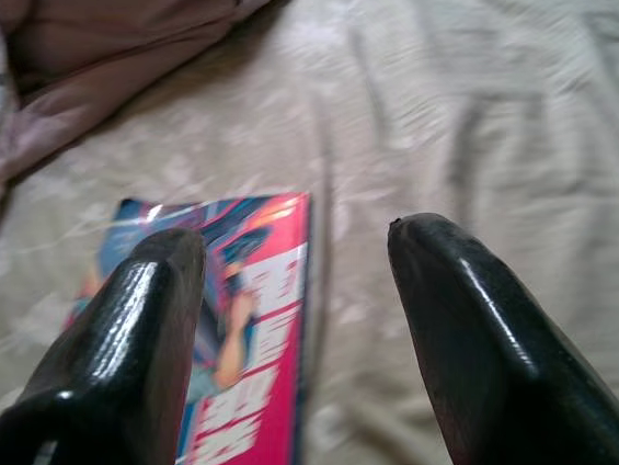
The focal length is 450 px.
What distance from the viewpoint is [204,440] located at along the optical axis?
0.214 meters

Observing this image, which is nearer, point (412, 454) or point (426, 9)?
point (412, 454)

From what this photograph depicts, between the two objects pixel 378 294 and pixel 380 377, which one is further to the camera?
pixel 378 294

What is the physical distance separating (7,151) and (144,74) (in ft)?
0.526

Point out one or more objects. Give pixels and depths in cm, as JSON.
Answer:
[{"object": "book", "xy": [236, 336], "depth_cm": 24.9}]

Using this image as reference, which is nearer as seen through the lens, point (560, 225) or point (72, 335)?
point (72, 335)

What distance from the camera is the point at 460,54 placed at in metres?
0.445

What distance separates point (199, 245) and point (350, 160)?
0.266m

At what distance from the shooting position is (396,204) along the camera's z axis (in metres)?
0.312

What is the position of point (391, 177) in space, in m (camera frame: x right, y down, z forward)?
(0.061, -0.042, 0.332)

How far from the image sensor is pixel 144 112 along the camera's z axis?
0.434m

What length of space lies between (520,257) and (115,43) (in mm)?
425

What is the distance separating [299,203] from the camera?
1.006 feet

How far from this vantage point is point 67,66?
43.2 centimetres

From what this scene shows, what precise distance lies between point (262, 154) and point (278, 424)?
0.228 meters

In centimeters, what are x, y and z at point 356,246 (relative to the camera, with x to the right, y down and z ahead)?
(3.1, 0.9, 29.2)

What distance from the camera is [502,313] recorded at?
63 mm

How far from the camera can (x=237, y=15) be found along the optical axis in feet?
1.663
